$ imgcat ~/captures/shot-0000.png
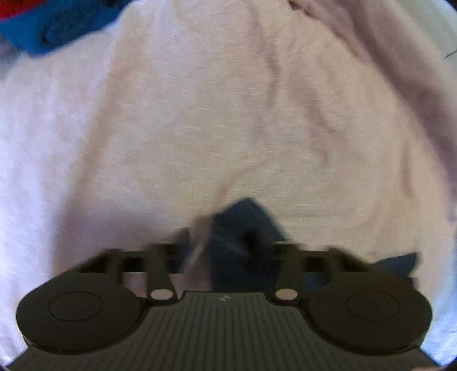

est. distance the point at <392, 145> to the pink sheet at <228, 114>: 9 in.
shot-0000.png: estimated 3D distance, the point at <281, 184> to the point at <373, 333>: 6 in.
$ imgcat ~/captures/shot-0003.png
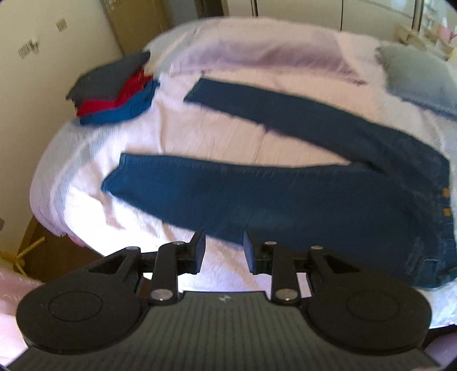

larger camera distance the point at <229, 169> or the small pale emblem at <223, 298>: The point at <229, 169>.
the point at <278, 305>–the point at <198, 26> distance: 56 in.
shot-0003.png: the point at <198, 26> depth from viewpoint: 41 in.
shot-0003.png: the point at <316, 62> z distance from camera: 26 in.
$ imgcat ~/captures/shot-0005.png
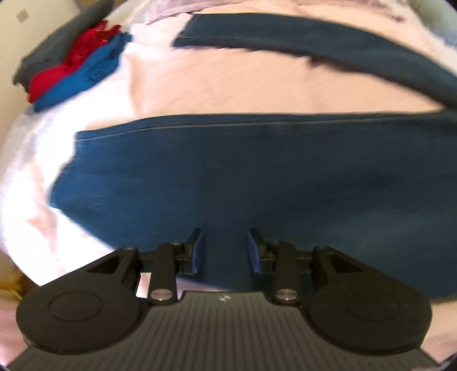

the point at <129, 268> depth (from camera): 3 in.
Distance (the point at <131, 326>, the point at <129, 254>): 2 in.
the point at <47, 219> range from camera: 10 in.
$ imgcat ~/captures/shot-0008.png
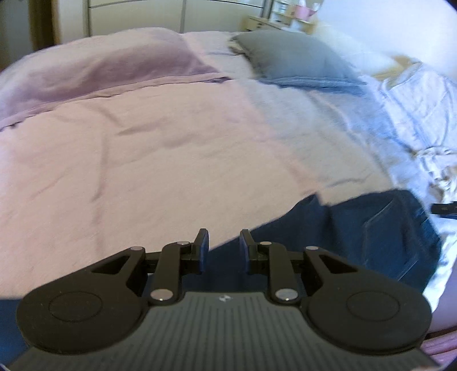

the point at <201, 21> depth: 55 in.
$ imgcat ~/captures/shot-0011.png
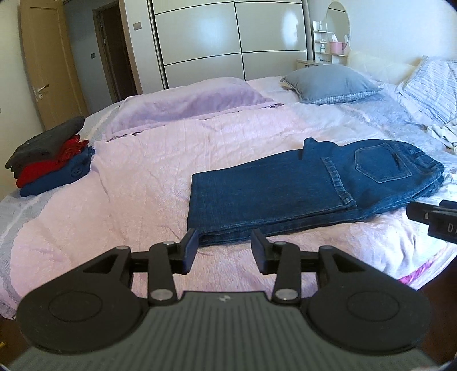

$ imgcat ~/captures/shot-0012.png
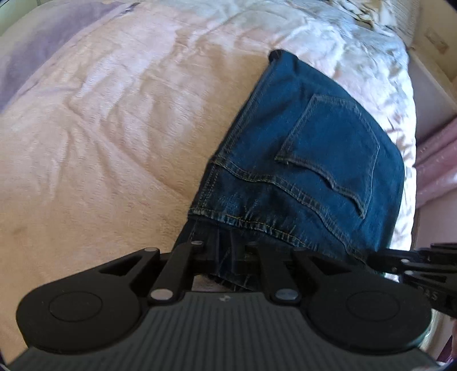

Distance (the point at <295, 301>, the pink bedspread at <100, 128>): 12 in.
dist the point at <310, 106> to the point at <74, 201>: 12 in.
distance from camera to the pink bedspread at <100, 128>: 10 in.
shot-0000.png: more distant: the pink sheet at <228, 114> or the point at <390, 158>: The point at <390, 158>.
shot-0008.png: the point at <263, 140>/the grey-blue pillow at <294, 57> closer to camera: The point at <263, 140>.
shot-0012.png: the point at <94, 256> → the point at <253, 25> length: 20 in.
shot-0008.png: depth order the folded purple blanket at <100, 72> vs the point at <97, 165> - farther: The folded purple blanket at <100, 72>.
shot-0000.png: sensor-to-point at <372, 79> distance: 9 in.
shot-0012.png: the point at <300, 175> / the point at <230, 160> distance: 3 in.
